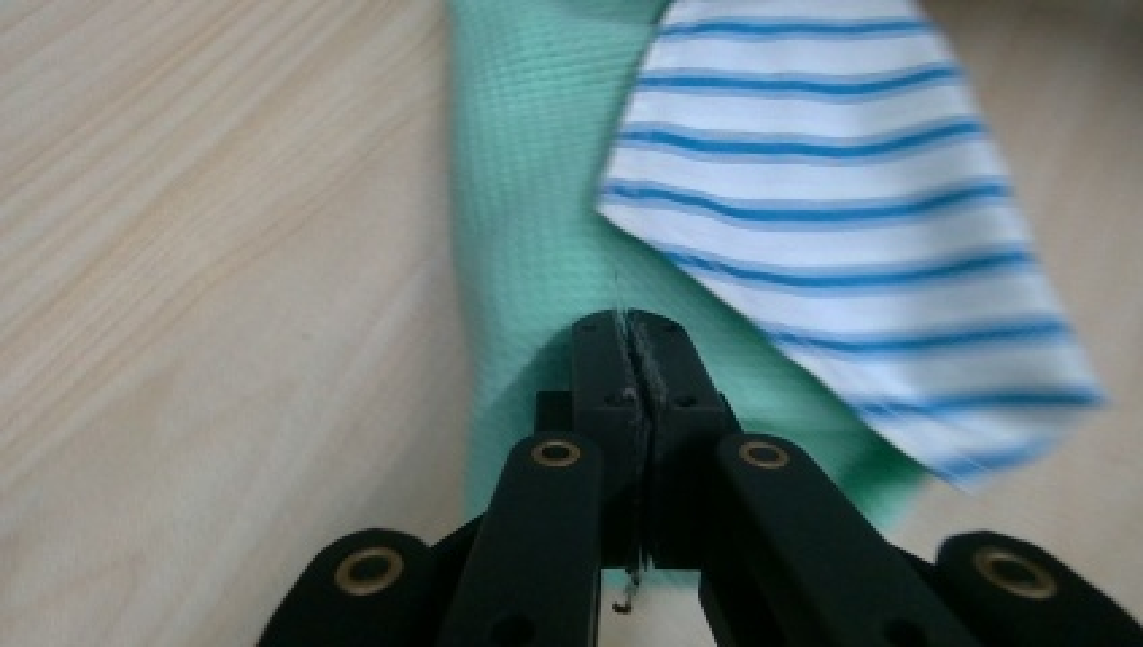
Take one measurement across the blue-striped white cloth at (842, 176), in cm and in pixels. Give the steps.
True span ≈ 13.7 cm
Endpoints: (661, 33), (1090, 373)
Apparent span = √((1090 - 661)² + (373 - 33)²) = 547 px
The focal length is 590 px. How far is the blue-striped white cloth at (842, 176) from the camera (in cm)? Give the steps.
Depth = focal length × true span / apparent span = 590 × 13.7 / 547 = 14.8 cm
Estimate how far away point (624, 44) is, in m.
0.150
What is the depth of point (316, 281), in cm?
13.4
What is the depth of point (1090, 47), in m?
0.178
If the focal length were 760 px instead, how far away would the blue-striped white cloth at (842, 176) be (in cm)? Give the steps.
Depth = focal length × true span / apparent span = 760 × 13.7 / 547 = 19.0 cm
